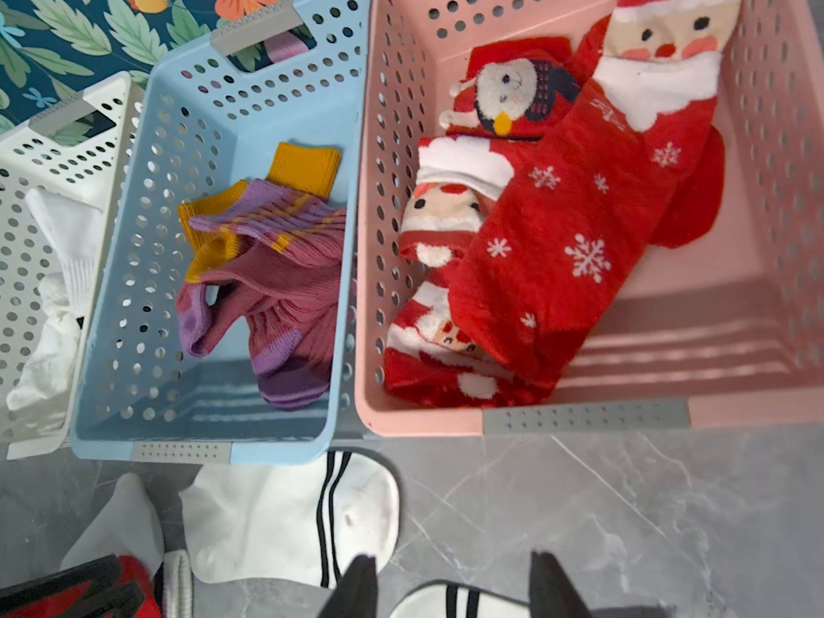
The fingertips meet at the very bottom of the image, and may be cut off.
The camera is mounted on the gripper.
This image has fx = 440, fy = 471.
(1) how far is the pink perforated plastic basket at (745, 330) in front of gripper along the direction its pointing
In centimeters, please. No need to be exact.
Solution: 15 centimeters or so.
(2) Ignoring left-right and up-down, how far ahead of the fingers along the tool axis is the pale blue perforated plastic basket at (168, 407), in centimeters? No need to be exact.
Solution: Around 22 centimeters to go.
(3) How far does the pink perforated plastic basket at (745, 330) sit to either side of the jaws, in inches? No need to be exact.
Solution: Approximately 6 inches to the right.
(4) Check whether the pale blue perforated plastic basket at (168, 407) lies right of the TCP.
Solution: no
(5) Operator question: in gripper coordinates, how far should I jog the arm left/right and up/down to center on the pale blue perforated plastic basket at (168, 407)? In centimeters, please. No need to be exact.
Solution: Move the gripper 21 centimeters to the left and 12 centimeters down.
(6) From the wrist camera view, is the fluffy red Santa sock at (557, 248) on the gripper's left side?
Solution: no
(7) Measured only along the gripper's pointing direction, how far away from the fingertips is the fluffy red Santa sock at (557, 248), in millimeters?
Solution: The fluffy red Santa sock at (557, 248): 164 millimeters.
